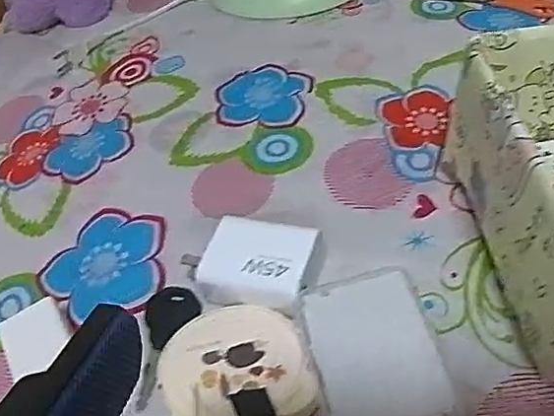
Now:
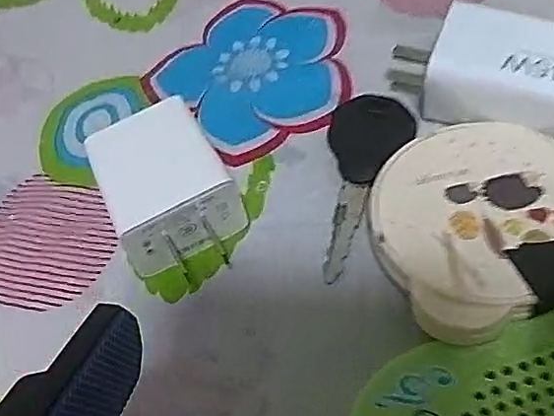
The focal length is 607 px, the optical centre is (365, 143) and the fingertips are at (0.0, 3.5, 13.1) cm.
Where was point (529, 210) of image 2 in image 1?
[251, 368]
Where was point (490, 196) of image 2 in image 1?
[229, 359]
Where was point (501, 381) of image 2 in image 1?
out of view
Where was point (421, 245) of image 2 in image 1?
[181, 392]
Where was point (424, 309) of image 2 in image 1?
out of view
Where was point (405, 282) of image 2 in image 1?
[171, 413]
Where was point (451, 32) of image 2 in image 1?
[213, 245]
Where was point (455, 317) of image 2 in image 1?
out of view
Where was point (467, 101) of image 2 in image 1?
[230, 290]
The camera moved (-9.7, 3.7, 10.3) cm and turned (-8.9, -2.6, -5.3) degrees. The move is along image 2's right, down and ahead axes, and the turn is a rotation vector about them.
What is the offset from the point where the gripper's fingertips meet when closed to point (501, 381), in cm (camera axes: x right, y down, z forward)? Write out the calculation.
In image 1: out of view, so can't triangulate
Depth: about 14.8 cm
Right of the camera: about 3.6 cm
Down from the camera: about 6.2 cm
Offset = (right, down, depth) - fingertips = (3.6, 6.2, 14.8) - (0.0, 3.5, 13.1) = (3.6, 2.7, 1.7) cm
Is that point where the fingertips would close? no
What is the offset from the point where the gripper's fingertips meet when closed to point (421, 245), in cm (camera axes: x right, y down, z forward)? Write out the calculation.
In image 1: (181, 392)
Lens distortion: too large to triangulate
Depth: about 16.9 cm
Right of the camera = (x - centre x) * depth / focal length = (421 - 365) * 16.9 / 607 = 1.6 cm
Down from the camera = (y - centre y) * depth / focal length = (245 - 143) * 16.9 / 607 = 2.8 cm
Offset = (right, down, depth) - fingertips = (1.6, 2.8, 16.9) - (0.0, 3.5, 13.1) = (1.6, -0.7, 3.8) cm
Is that point where the fingertips would close? no
